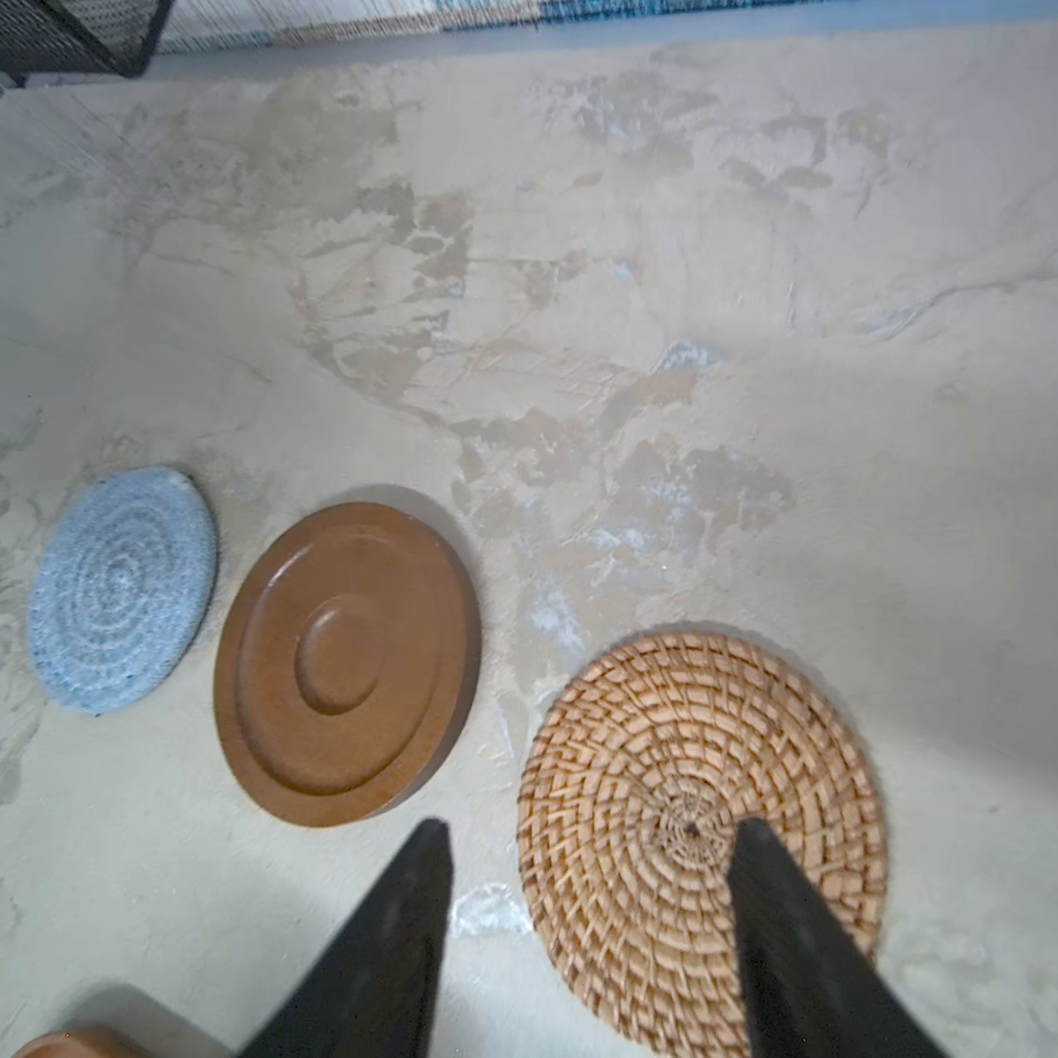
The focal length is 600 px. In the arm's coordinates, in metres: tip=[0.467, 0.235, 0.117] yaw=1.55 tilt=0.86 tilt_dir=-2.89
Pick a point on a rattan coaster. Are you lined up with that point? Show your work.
Rattan coaster: at (692, 736)
Spot straight below the gripper: (679, 812)
Gap right in the picture ≈ 0.005 m
Gap up in the picture ≈ 0.020 m
Picture right, in the arm's axes = (cos(yaw), sin(yaw)) = (cos(1.55), sin(1.55)) = (0.021, 1.000)
Picture up, in the arm's axes = (-sin(yaw), cos(yaw)) = (-1.000, 0.021)
Move = gap right × picture right + gap up × picture up = 0.005 × (0.021, 1.000) + 0.020 × (-1.000, 0.021) = (-0.020, 0.005) m
Target = tip + move = (0.467, 0.235) + (-0.020, 0.005) = (0.447, 0.240) m
Length of the move = √((-0.020)² + 0.005²) = 0.021 m
Lined up (within 0.02 m)? 0.021 ≥ 0.02, so no
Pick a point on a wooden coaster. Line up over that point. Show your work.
Wooden coaster: at (346, 674)
Spot straight below the gripper: (679, 812)
Gap right in the picture ≈ -0.121 m
Gap up in the picture ≈ 0.042 m
Picture right, in the arm's axes = (cos(yaw), sin(yaw)) = (cos(1.55), sin(1.55)) = (0.021, 1.000)
Picture up, in the arm's axes = (-sin(yaw), cos(yaw)) = (-1.000, 0.021)
Move = gap right × picture right + gap up × picture up = -0.121 × (0.021, 1.000) + 0.042 × (-1.000, 0.021) = (-0.045, -0.120) m
Target = tip + move = (0.467, 0.235) + (-0.045, -0.120) = (0.422, 0.115) m
Length of the move = √((-0.045)² + (-0.120)²) = 0.128 m
Lined up before moving (within 0.02 m)? 0.128 ≥ 0.02, so no
